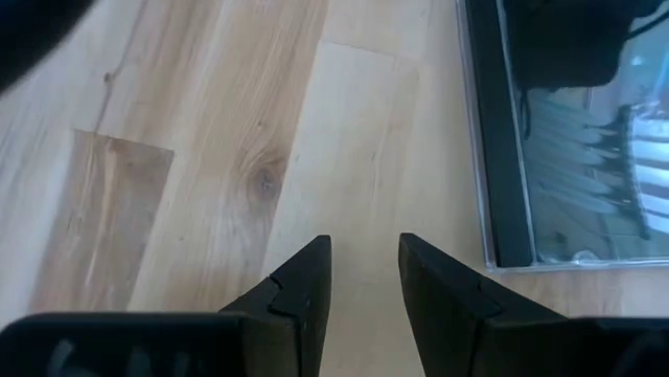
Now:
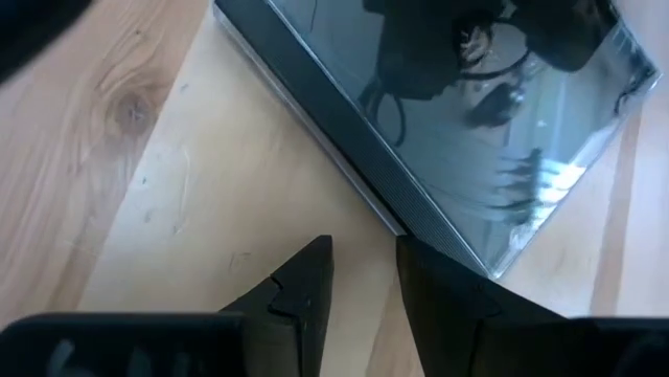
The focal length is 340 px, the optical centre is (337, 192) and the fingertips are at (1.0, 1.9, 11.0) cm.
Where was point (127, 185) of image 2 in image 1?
[267, 239]
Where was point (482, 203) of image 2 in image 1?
[582, 190]
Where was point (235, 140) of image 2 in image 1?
[343, 190]
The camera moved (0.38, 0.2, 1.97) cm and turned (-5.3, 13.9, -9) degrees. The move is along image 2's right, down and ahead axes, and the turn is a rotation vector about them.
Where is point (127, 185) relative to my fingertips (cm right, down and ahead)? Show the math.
Same point in image 1: (267, 239)
Lens distortion: small
Corrected for the turn = (267, 239) rotated by (5.3, -13.9, 9) degrees = (171, 191)
Parallax in x = 171 − 127 = 44 px
Pixels from centre = 171 − 337 = -166 px
Depth = (focal length × move right − pixels from centre × move ahead) / parallax = (340 × 0.38 − (-166) × 1.97) / 44 = (129.2 − (-327.02)) / 44 = 456.22 / 44 = 10.4 cm
Right of the camera = (x − centre x) × depth / focal length = (127 − 337) × 10.4 / 340 = -6.4 cm
Down from the camera = (y − centre y) × depth / focal length = (185 − 192) × 10.4 / 340 = -0.2 cm
Offset = (right, down, depth) − fingertips = (-6.4, -0.2, 10.4) − (1.0, 1.9, 11.0) = (-7.4, -2.1, -0.6) cm
If I closed now, would that point be between the fingertips? no
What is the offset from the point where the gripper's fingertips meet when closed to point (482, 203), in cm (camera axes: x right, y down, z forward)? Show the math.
Same point in image 1: (582, 190)
Lens distortion: too large to triangulate
Depth by eye ≈ 12.3 cm
Right of the camera = (x − centre x) × depth / focal length = (482 − 337) × 12.3 / 340 = 5.2 cm
Down from the camera = (y − centre y) × depth / focal length = (203 − 192) × 12.3 / 340 = 0.4 cm
Offset = (right, down, depth) − fingertips = (5.2, 0.4, 12.3) − (1.0, 1.9, 11.0) = (4.2, -1.5, 1.3) cm
If I closed now, would that point be between the fingertips? no
